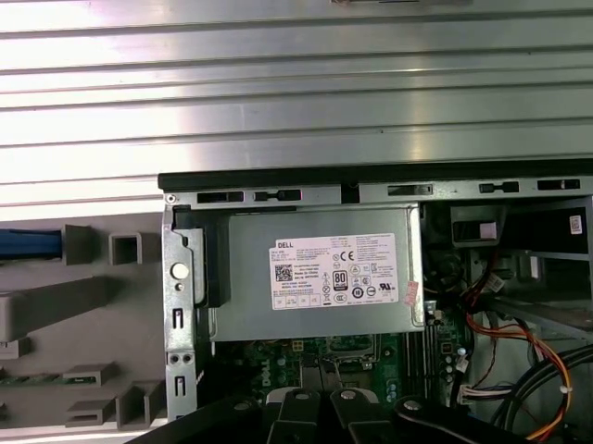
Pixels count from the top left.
I'd like to know which is nearer the camera: the spot at pixel x=139, y=18 or the spot at pixel x=408, y=220.
(A) the spot at pixel x=408, y=220
(B) the spot at pixel x=139, y=18
(A)
need distance the spot at pixel x=139, y=18 to the spot at pixel x=408, y=220
(A) 1.364 metres
(B) 0.700 metres
(C) 2.661 metres
(D) 0.359 metres
(D)
Depth to the spot at pixel x=99, y=129, please.
(A) 0.677 metres
(B) 2.130 metres
(C) 0.381 metres
(D) 1.200 metres
(C)
The spot at pixel x=82, y=51 vs the spot at pixel x=374, y=232, which is nearer the lens?
(A) the spot at pixel x=82, y=51
(B) the spot at pixel x=374, y=232
(B)
Judge whether the spot at pixel x=572, y=200 lies more than 0.5 metres away from the camera.
(A) Yes
(B) No
(B)
The spot at pixel x=82, y=51 is how far from the spot at pixel x=99, y=129?
(A) 0.580 metres
(B) 0.163 metres
(C) 0.307 metres
(D) 0.086 metres
(D)
What's the camera depth reading for the spot at pixel x=236, y=353?
(A) 0.230 metres
(B) 0.785 metres
(C) 0.347 metres
(D) 0.522 metres
(C)
